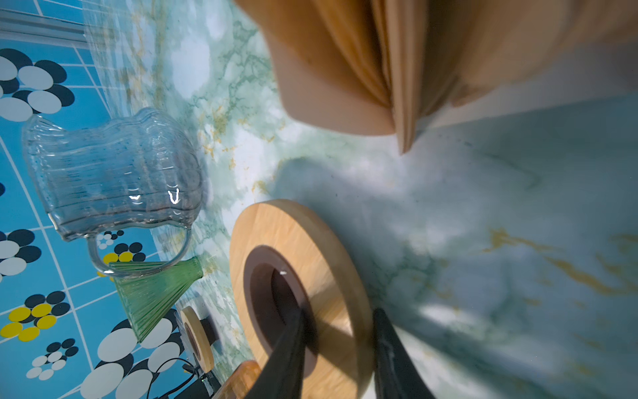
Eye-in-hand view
Could you estimate how far the surface at (413, 335) is from the camera in millimeters?
92
how far away is the surface at (243, 22) from the camera in this shot
Use millimeters.
114
distance from the surface at (413, 335) to the surface at (469, 193) in millimeters?
62
Which sits in front relative to the camera, the surface at (447, 367) or the surface at (168, 318)?
surface at (447, 367)
Determine whether the surface at (268, 70) is positioned farther from the camera than the surface at (348, 329). Return a boolean.
True
Give me the depth of the surface at (469, 193). Use millimeters.
66
